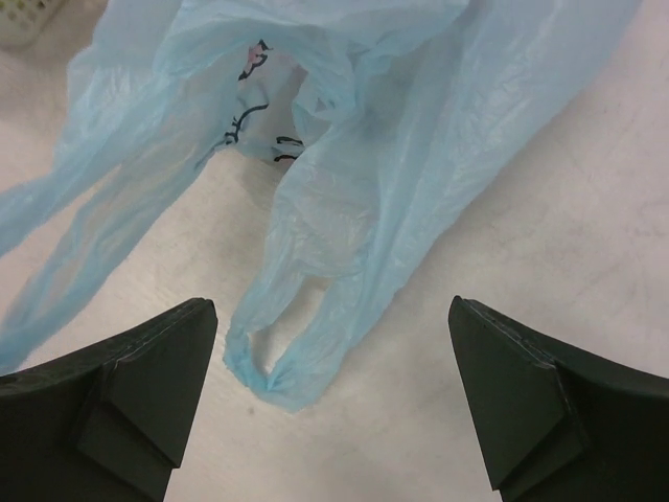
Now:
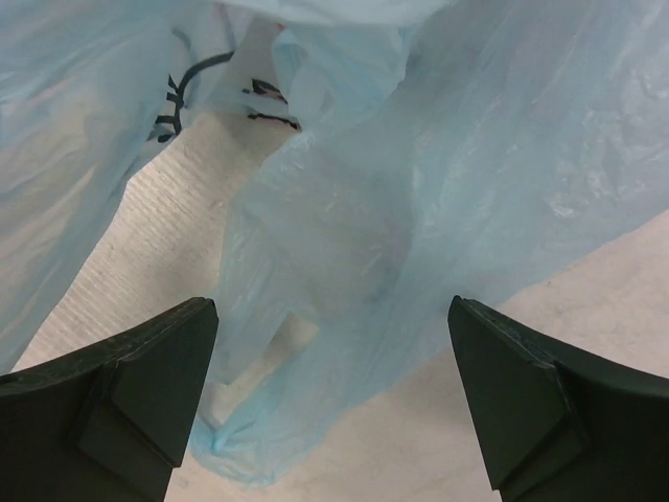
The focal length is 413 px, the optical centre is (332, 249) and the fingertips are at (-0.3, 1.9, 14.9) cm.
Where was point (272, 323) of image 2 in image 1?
[294, 286]
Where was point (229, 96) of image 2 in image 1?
[264, 143]
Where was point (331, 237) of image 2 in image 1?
[336, 212]
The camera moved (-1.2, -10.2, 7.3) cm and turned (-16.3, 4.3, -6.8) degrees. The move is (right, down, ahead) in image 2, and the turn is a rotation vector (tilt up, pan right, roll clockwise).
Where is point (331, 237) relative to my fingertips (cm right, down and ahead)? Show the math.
In image 1: (336, 212)
Lens distortion: small
With the camera's turn undone = (336, 212) rotated by (16.3, -4.3, 6.8) degrees = (316, 86)
Shift in y = 86 - 237 = -151 px
Pixels from centre = 86 - 249 = -163 px
Depth = (focal length * move down - pixels from centre * move ahead) / shift = (413 * (-10.2) - (-163) * 7.3) / (-151) = (-4212.6 - (-1189.9)) / (-151) = -3022.7 / (-151) = 20.0 cm
Right of the camera = (x - centre x) * depth / focal length = (331 - 332) * 20.0 / 413 = 0.0 cm
Down from the camera = (y - centre y) * depth / focal length = (237 - 249) * 20.0 / 413 = -0.6 cm
Offset = (right, down, depth) - fingertips = (0.0, -0.6, 20.0) - (-0.3, 1.9, 14.9) = (0.3, -2.5, 5.1) cm
Is that point where the fingertips would close? no
